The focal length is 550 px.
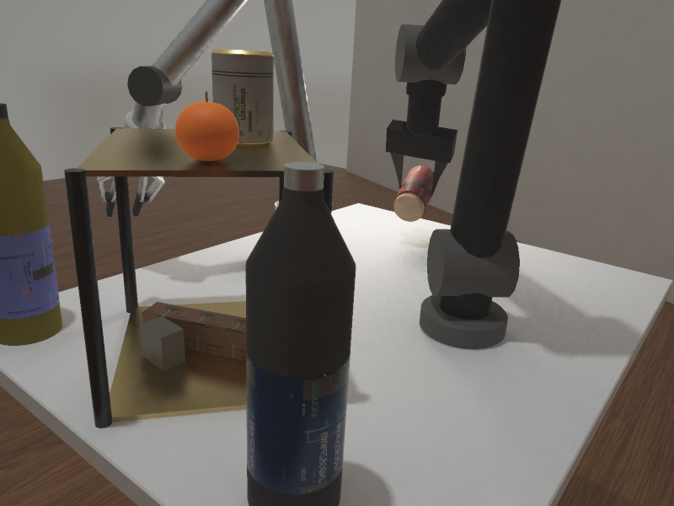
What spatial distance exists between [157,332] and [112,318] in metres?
0.181

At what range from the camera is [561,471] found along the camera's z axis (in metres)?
0.564

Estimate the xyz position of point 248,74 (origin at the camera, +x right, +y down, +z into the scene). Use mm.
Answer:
(-103, -206, 634)

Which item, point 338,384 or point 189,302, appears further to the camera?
point 189,302

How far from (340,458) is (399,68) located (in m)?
0.736

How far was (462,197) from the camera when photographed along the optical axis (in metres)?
0.747

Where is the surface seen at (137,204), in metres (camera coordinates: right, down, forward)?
(-0.364, -0.088, 1.002)

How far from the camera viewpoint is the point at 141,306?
0.853 m

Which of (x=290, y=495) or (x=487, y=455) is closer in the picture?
(x=290, y=495)

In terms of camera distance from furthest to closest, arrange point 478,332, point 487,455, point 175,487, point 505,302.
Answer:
point 505,302 → point 478,332 → point 487,455 → point 175,487

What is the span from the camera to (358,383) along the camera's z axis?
69.6 cm

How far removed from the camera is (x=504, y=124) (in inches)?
26.51

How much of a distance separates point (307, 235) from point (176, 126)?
23.2 cm

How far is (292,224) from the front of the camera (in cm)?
40.5

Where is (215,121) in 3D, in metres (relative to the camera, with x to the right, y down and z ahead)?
(-0.120, -0.130, 0.539)

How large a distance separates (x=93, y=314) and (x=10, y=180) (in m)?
0.250

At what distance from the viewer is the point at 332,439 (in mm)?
462

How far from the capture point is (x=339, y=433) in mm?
469

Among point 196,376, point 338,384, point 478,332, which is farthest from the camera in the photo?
point 478,332

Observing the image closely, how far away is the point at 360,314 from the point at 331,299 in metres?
0.476

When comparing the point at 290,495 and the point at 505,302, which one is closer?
the point at 290,495

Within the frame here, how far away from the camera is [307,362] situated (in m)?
0.421

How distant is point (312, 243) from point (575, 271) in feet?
2.858
